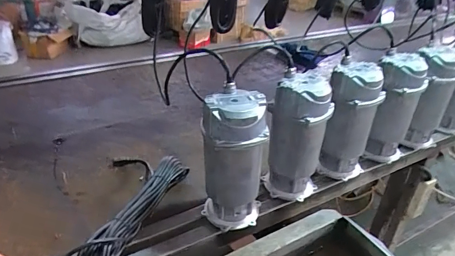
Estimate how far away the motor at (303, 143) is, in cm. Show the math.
Endpoints: (309, 71), (279, 198)
Real span: about 31.2 cm
Span in pixels = sqrt((309 - 279)^2 + (198 - 71)^2) = 130 px
Focal length: about 350 px
Distance = focal length * real span / span in pixels = 350 * 31.2 / 130 = 84.0 cm
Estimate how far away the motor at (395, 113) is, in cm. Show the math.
Endpoints: (406, 53), (389, 162)
Real span: about 30.3 cm
Span in pixels = sqrt((406 - 389)^2 + (162 - 53)^2) = 110 px
Distance = focal length * real span / span in pixels = 350 * 30.3 / 110 = 96.4 cm
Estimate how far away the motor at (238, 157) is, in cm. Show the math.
Endpoints: (233, 81), (235, 229)
Real span: about 31.6 cm
Span in pixels = sqrt((235 - 233)^2 + (229 - 81)^2) = 148 px
Distance = focal length * real span / span in pixels = 350 * 31.6 / 148 = 74.7 cm
